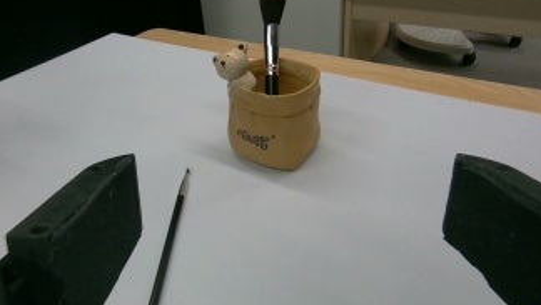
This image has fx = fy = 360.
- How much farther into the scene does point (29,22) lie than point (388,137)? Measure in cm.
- 87.0 cm
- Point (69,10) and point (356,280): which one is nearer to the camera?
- point (356,280)
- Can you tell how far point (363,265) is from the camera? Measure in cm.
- 24.1 cm
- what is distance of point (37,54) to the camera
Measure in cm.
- 126.8 cm
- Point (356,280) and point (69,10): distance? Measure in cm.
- 148.8 cm
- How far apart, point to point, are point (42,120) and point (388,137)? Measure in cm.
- 39.6 cm
